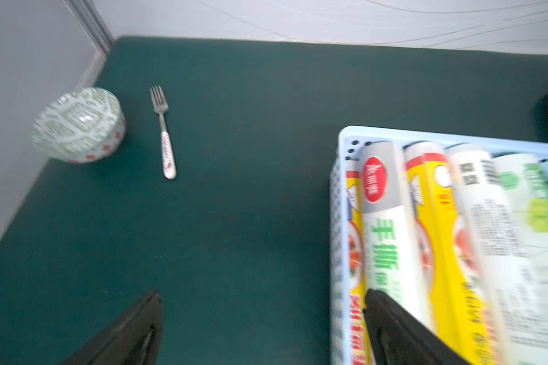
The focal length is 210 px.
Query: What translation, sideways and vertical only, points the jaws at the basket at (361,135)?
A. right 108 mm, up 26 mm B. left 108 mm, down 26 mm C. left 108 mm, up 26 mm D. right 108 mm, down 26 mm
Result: A
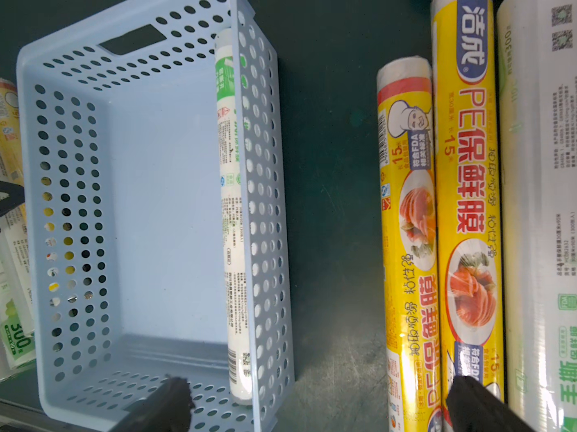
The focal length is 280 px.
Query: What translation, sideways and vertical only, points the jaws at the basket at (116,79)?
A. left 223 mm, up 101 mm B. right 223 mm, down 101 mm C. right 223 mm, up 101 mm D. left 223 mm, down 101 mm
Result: A
